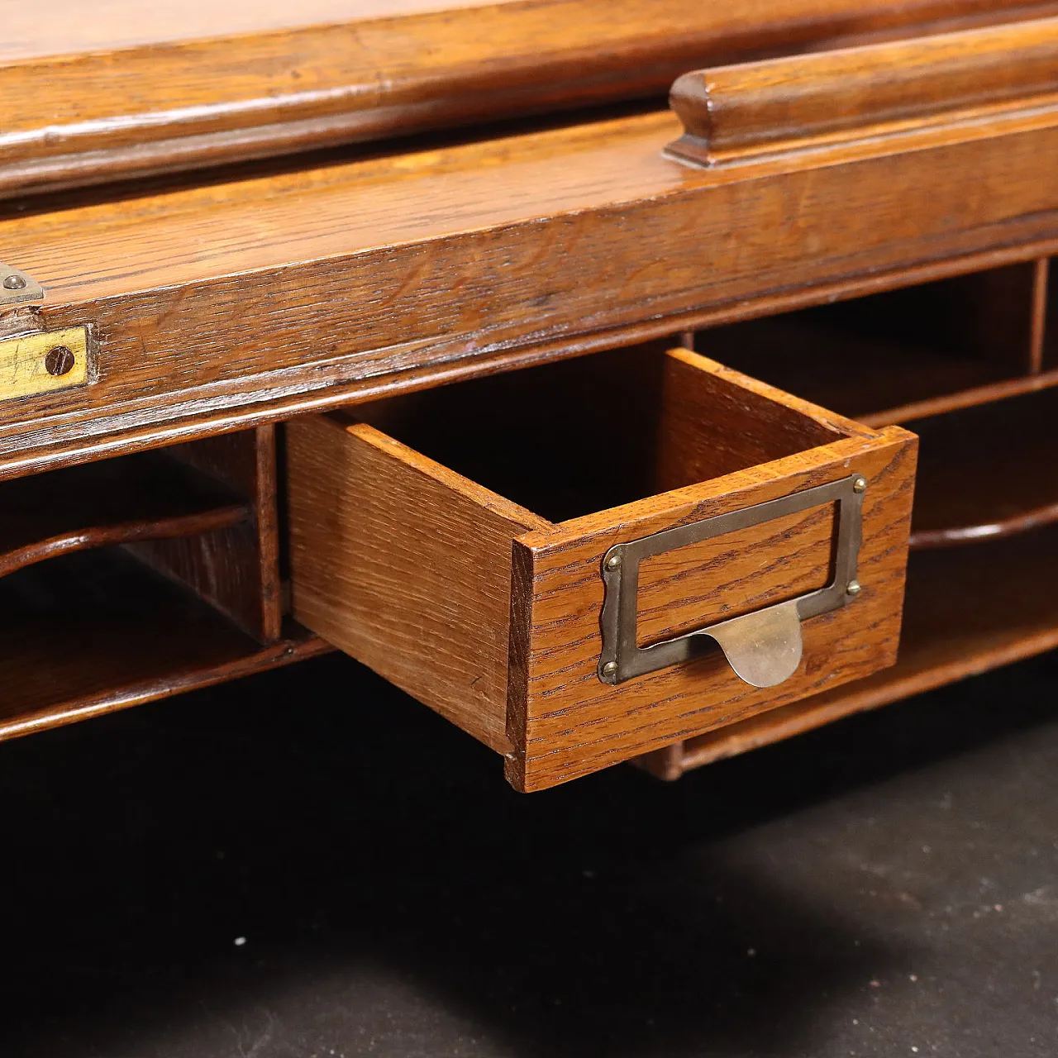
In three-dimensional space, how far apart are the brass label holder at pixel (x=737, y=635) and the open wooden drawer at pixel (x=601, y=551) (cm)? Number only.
5.6
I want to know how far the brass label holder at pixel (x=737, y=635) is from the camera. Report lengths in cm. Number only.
69.0
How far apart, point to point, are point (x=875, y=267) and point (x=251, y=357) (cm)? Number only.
21.3
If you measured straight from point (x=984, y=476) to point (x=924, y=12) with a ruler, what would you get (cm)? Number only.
16.1
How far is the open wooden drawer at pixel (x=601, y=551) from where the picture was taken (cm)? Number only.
65.5
